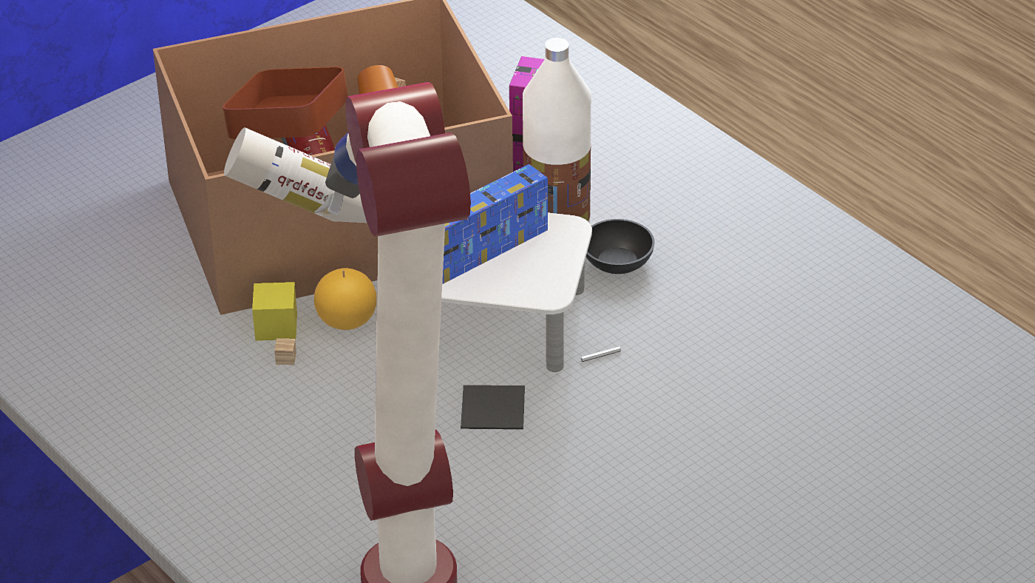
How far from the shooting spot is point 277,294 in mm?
3298

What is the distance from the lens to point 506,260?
3.26 m

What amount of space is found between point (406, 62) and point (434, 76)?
0.05 metres

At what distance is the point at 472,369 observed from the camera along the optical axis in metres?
3.26

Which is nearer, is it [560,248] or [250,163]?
[250,163]

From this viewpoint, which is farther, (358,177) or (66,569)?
(66,569)

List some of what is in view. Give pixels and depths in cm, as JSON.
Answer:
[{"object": "tile", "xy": [492, 407], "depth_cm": 320.4}, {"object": "cube", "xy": [285, 351], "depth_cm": 325.9}]

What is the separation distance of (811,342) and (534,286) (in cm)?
36.8

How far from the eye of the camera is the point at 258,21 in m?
3.85

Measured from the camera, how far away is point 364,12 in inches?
137.54

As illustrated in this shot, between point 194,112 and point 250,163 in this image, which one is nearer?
point 250,163

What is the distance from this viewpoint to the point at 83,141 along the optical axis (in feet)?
11.94

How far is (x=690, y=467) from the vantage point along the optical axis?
10.246ft

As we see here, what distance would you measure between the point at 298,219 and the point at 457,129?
0.23 metres

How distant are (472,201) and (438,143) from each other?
763mm

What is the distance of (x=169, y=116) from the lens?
3.41 metres

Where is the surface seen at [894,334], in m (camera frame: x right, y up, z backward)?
(0.480, -0.054, -3.306)

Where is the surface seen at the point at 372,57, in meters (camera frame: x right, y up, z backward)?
(-0.198, 0.320, -3.543)
